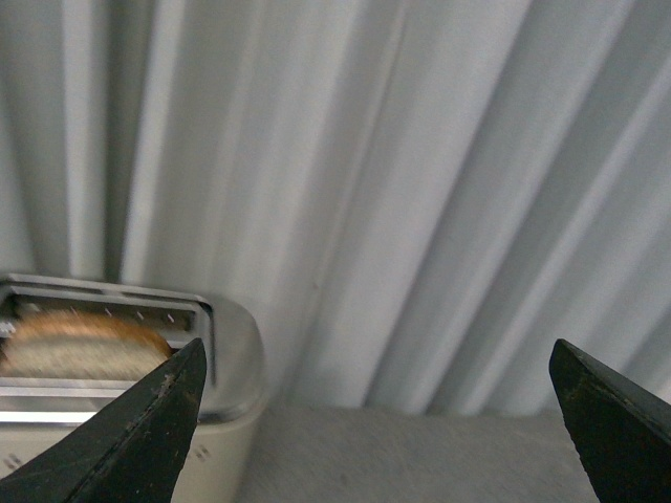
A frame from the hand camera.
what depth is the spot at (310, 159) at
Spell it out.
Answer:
four hundred twenty-two millimetres
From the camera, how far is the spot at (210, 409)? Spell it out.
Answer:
two hundred ninety-four millimetres
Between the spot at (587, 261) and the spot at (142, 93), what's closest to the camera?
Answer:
the spot at (142, 93)
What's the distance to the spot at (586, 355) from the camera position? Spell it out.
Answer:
eighty-nine millimetres
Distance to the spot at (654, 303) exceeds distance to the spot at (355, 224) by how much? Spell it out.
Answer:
ninety-seven millimetres
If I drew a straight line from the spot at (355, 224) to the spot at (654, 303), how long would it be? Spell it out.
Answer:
four hundred sixty-three millimetres
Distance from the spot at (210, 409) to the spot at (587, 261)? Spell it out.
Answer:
five hundred twenty-three millimetres
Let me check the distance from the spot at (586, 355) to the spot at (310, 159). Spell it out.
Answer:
three hundred sixty-two millimetres
